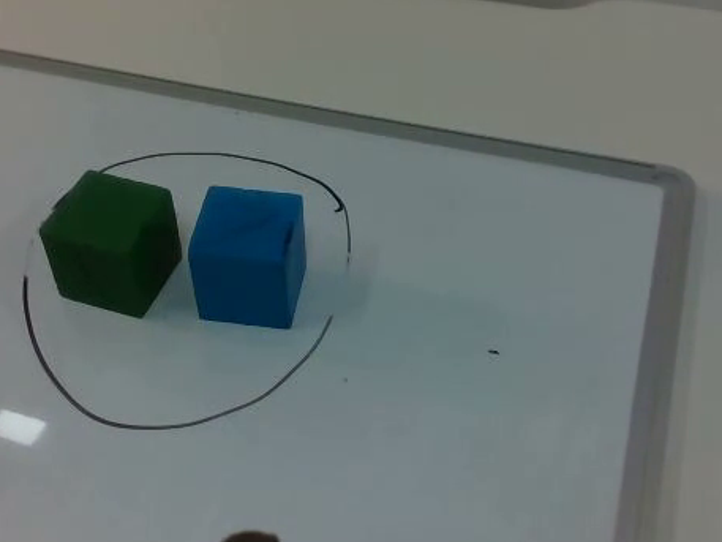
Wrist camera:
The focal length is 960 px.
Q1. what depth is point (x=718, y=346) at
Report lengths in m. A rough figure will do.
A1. 0.49

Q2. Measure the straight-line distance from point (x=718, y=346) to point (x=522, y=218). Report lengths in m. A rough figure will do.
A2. 0.13

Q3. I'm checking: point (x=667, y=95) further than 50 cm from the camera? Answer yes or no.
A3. Yes

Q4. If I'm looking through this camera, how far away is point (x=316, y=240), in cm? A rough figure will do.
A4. 54

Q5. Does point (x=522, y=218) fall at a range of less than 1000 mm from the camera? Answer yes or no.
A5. Yes

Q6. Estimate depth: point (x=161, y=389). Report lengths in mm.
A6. 461

